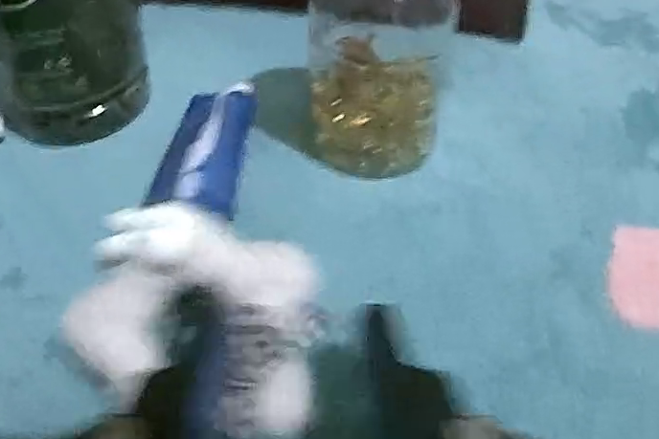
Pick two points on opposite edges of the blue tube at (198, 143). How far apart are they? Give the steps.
Physical size: about 2.4 cm
Opposite edges: (172, 138), (246, 154)
Size in the image = sqrt((246 - 172)^2 + (154 - 138)^2) = 76 px
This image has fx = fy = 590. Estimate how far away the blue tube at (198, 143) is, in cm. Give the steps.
Depth = focal length * physical size / size in the image = 590 * 2.4 / 76 = 18.6 cm
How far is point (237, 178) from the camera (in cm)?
17.4
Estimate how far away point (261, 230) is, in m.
0.170
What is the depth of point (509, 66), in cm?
23.3
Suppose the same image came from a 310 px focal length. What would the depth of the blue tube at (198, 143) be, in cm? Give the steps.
Depth = focal length * physical size / size in the image = 310 * 2.4 / 76 = 9.8 cm
